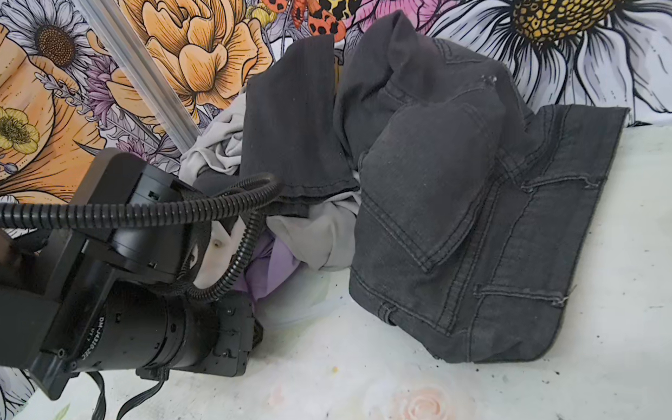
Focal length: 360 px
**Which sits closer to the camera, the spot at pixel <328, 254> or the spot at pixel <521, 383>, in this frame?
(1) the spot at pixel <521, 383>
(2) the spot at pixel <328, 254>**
1

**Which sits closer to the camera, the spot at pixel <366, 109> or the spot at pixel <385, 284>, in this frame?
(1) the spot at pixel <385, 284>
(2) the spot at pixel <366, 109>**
1

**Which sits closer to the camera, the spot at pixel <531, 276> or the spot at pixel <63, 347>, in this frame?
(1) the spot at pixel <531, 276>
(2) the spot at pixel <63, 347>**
2

